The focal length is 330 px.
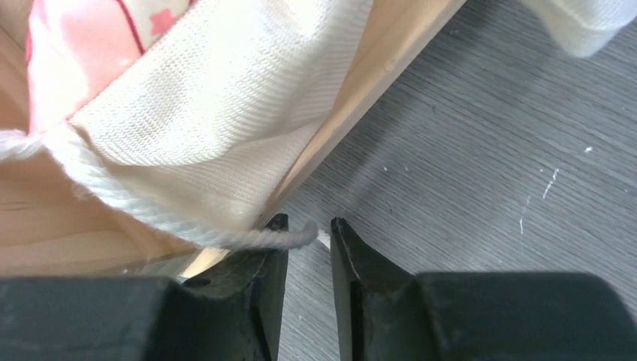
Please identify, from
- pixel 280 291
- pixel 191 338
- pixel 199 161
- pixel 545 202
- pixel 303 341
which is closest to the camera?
pixel 191 338

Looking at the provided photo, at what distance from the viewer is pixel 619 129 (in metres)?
0.164

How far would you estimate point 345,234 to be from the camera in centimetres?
11.8

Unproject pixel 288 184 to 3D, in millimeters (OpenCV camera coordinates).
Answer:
(-8, 0, 101)

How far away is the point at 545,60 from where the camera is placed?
0.563 feet

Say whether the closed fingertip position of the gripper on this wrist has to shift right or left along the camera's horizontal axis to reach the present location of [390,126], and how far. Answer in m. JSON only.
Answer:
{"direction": "right", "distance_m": 0.047}

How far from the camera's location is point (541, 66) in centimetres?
17.2

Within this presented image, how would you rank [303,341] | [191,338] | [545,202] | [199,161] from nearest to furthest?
[191,338], [199,161], [545,202], [303,341]

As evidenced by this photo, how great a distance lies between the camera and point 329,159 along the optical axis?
19.5cm

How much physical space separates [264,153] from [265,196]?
0.048 ft

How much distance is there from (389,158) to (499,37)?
8.9 centimetres

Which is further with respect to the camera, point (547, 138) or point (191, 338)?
point (547, 138)

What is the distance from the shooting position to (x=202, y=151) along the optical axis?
0.069 metres

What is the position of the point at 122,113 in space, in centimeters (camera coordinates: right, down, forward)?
(-3.6, -1.3, 6.1)

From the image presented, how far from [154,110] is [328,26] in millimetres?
38

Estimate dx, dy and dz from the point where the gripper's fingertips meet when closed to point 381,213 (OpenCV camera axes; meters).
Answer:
(0.041, -0.002, 0.038)

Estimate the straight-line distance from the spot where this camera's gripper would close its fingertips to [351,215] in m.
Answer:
0.048

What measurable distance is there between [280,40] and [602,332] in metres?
0.062

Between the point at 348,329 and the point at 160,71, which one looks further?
the point at 348,329

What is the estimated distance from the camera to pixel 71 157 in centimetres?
6.0

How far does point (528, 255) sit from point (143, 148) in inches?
7.35

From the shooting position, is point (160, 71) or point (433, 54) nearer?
point (160, 71)

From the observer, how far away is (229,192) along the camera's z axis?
0.088 metres

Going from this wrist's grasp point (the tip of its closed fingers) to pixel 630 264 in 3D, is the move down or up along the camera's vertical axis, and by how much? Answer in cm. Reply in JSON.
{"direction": "down", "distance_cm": 2.2}

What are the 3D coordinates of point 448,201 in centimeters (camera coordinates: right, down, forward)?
(7.4, 0.9, 18.0)

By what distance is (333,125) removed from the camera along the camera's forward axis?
98 mm

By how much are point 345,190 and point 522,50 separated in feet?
0.402
